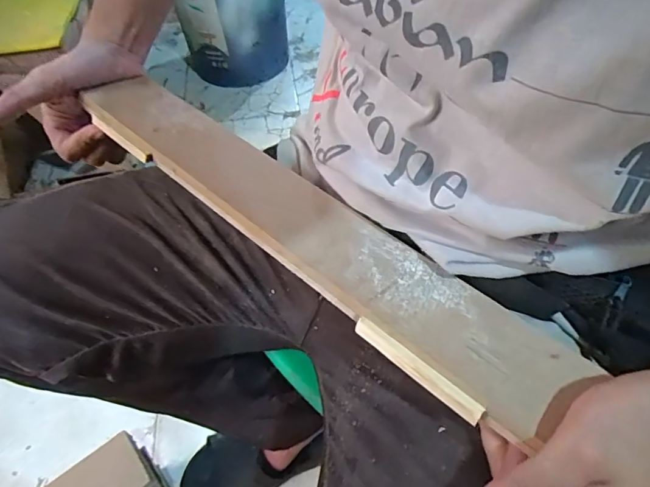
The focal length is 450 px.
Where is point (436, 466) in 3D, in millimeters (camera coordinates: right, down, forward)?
(60, 121, 247)

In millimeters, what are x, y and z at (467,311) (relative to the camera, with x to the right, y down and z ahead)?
(83, 40, 265)

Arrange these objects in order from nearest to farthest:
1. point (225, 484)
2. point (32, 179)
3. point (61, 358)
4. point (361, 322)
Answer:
1. point (361, 322)
2. point (61, 358)
3. point (225, 484)
4. point (32, 179)

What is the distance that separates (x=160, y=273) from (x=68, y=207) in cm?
8.8

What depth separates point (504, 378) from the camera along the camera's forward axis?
234mm

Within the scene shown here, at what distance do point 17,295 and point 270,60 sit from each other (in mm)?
1039

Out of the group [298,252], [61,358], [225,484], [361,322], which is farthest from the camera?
[225,484]

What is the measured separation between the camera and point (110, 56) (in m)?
0.40

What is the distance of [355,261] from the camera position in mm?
282

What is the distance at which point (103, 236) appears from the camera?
35.0 cm

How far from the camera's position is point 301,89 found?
1.23 metres

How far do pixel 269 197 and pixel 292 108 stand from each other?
3.029 ft

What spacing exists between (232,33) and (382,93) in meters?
0.99

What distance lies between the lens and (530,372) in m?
0.24

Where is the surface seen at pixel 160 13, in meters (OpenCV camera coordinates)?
(-0.155, -0.217, 0.429)

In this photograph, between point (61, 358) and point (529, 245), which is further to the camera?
point (61, 358)

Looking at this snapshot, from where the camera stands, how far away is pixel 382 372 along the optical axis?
29.7 cm

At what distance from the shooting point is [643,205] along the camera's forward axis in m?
0.20

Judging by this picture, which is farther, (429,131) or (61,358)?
(61,358)

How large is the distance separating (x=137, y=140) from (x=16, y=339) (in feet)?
0.57

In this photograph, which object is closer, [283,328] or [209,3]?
[283,328]

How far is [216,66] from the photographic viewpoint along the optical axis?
47.31 inches

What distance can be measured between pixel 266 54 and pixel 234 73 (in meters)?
0.10
